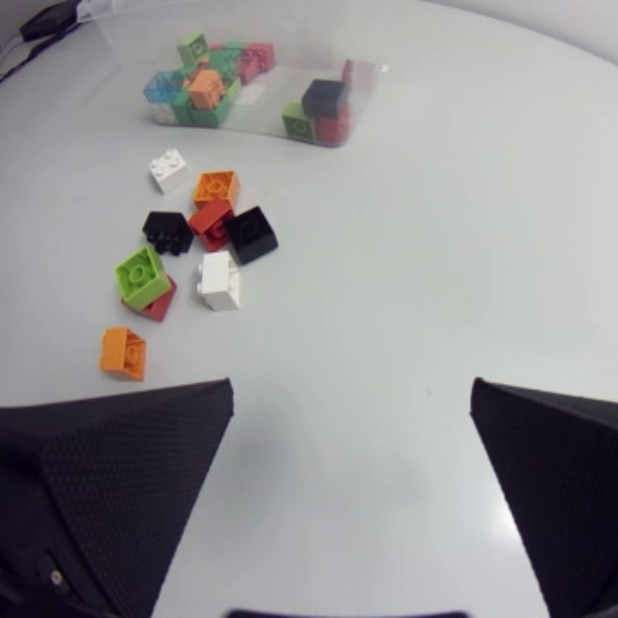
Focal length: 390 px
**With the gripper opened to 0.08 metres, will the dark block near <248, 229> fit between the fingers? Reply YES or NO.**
YES

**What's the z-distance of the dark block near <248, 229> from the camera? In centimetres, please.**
28.7 centimetres

